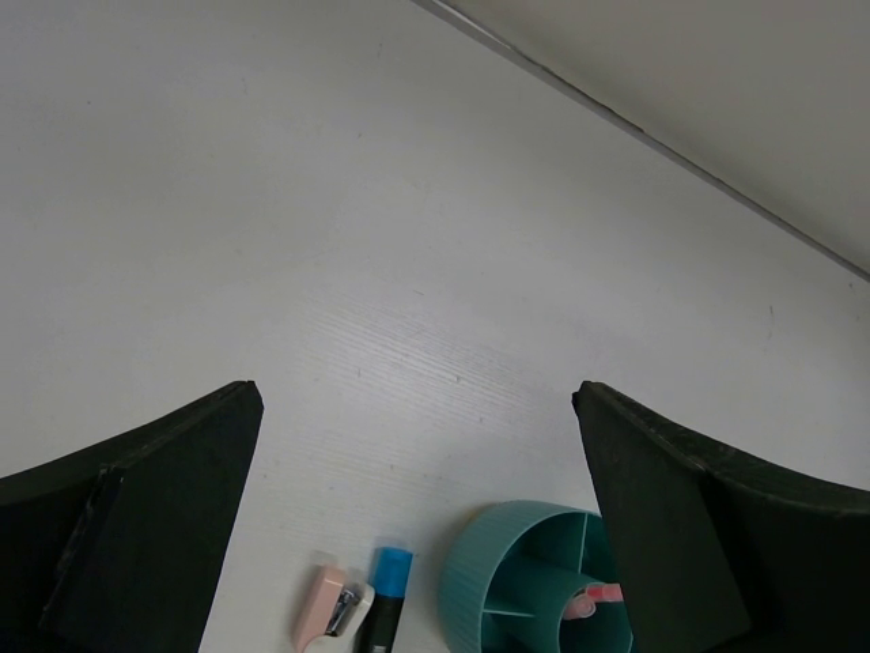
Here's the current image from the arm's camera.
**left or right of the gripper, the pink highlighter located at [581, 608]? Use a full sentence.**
Horizontally, the pink highlighter located at [581, 608] is offset from the gripper to the right.

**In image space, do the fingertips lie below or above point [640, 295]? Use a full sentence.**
In the picture, the fingertips are below point [640, 295].

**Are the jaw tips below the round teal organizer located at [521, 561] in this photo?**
No.

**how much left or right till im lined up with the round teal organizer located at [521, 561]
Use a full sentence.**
I need to move sideways to line up with the round teal organizer located at [521, 561], and the move is 71 mm to the right.

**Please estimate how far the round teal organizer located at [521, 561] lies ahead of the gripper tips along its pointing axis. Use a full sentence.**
Looking down the gripper's axis, the fingertips are behind the round teal organizer located at [521, 561] by 43 mm.

